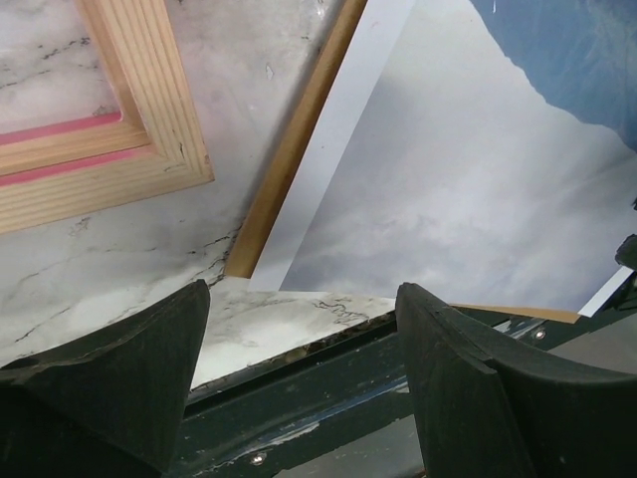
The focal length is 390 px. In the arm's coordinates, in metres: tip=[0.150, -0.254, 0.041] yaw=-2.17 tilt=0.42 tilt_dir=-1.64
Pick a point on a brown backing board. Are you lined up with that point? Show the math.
Brown backing board: pixel (294, 149)
Where the gripper would land: (286, 256)
Offset right in the image ≈ 0.006 m
Offset up in the image ≈ 0.046 m
Image right, in the arm's axes = (cos(yaw), sin(yaw)) = (cos(-2.17), sin(-2.17)) = (-0.564, -0.826)
Image up, in the arm's axes = (-sin(yaw), cos(yaw)) = (0.826, -0.564)
Move = offset right · image right + offset up · image up = 0.006 · (-0.564, -0.826) + 0.046 · (0.826, -0.564) = (0.035, -0.031) m
New position = tip + move = (0.150, -0.254) + (0.035, -0.031) = (0.185, -0.285) m
Distance to move = √(0.035² + (-0.031)²) = 0.047 m
Lined up (within 0.02 m)? 0.047 ≥ 0.02, so no
